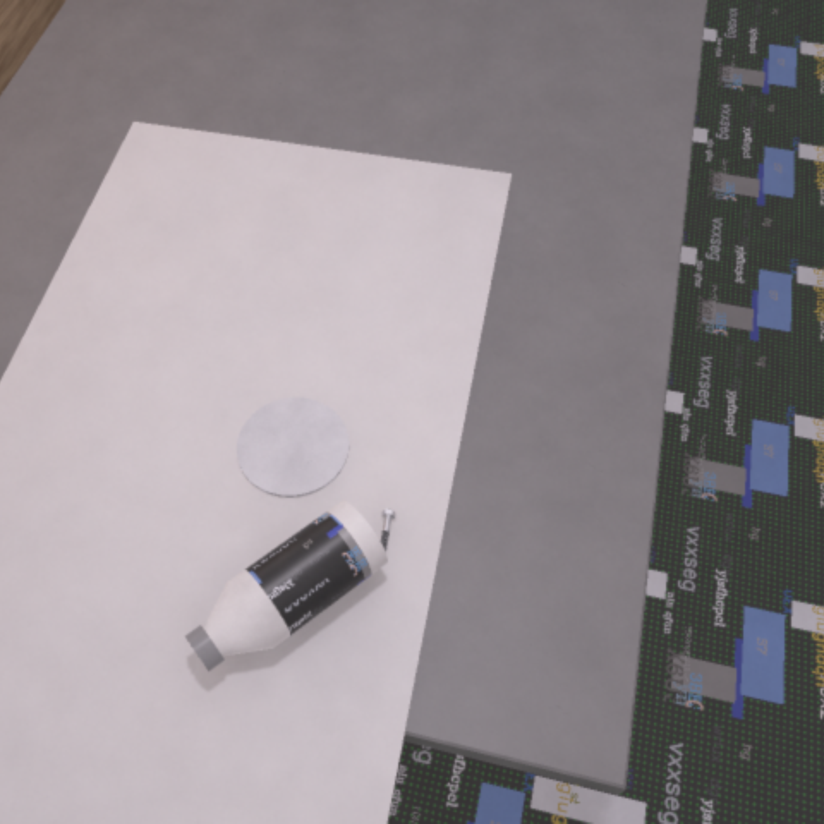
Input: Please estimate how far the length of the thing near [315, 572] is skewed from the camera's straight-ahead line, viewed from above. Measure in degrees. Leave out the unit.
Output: 50
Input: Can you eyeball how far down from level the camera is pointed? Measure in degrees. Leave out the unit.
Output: 59
